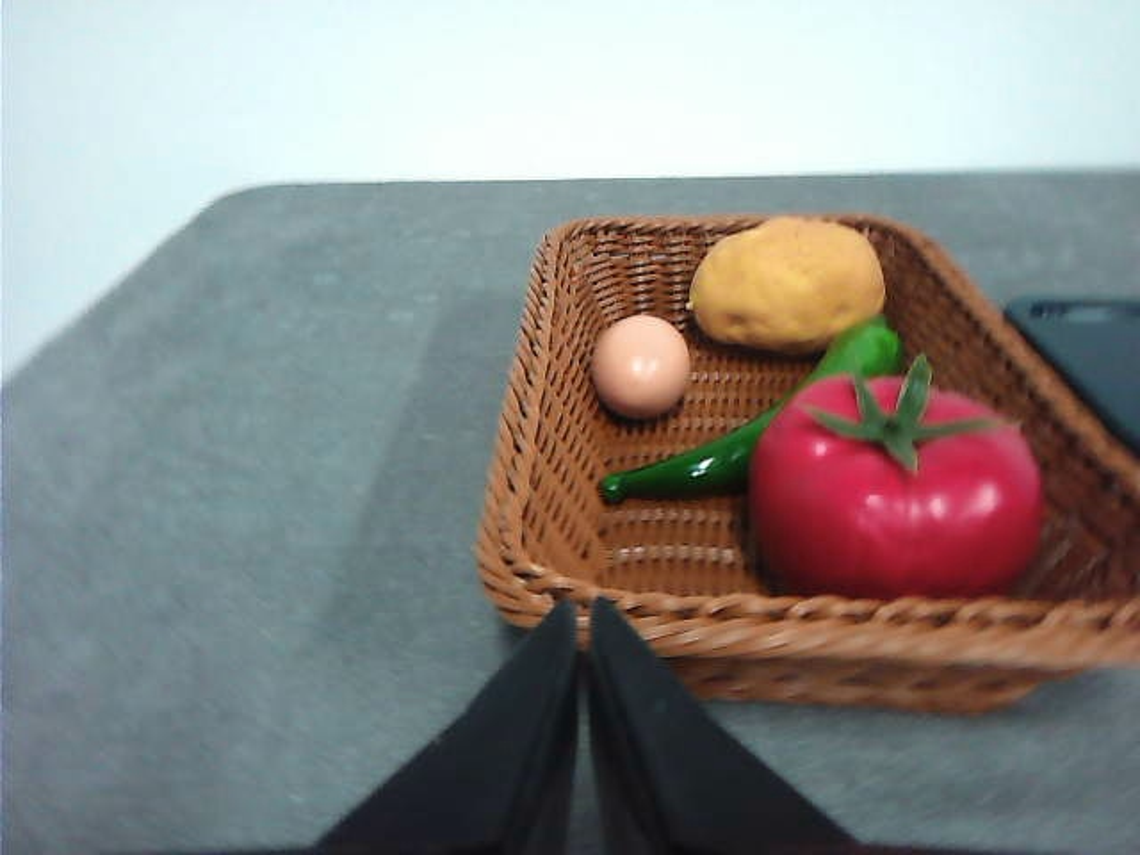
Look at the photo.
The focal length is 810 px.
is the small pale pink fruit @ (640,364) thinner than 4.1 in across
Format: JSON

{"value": true}

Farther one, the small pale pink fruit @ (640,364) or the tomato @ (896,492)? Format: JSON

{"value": "small pale pink fruit"}

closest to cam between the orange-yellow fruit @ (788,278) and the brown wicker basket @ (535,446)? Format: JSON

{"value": "brown wicker basket"}

